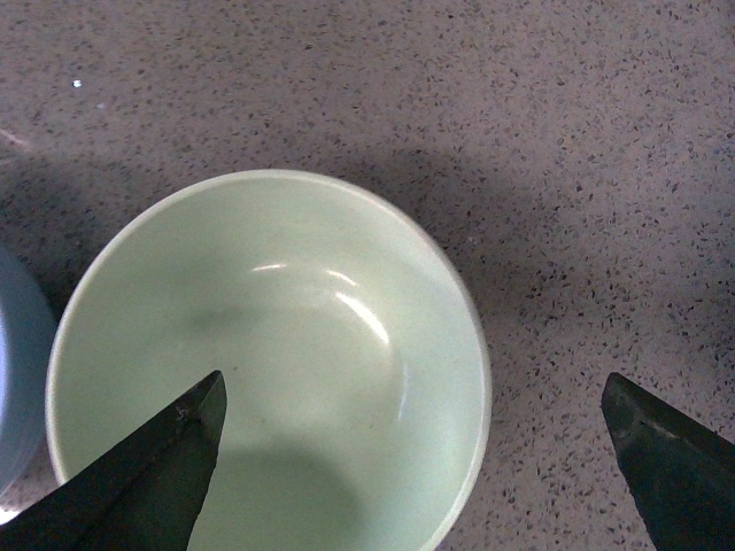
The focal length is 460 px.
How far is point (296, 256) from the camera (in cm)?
16.9
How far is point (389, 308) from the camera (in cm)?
17.4
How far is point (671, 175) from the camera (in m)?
0.18
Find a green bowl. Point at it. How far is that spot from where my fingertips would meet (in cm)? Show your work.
Where the fingertips would meet: pixel (403, 383), depth ~ 10.0 cm
Green bowl: pixel (284, 280), depth ~ 17.6 cm
Forward = object depth - fingertip depth = 17.6 - 10.0 = 7.6 cm
Right of the fingertips ~ -4.0 cm
Down from the fingertips ~ -2.3 cm
Total distance = sqrt(forward**2 + right**2 + down**2) = sqrt(7.6**2 + (-4.0)**2 + (-2.3)**2) = 8.9 cm
